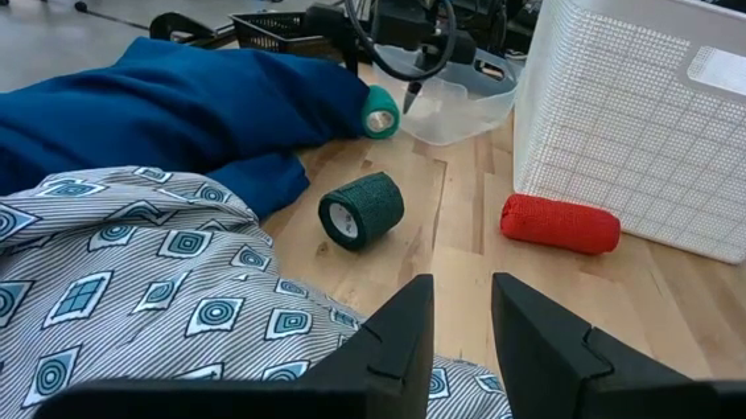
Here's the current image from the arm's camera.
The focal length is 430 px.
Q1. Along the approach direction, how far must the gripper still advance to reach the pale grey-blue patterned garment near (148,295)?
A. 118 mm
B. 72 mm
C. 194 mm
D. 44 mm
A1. D.

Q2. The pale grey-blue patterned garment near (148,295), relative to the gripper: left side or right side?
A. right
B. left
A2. B.

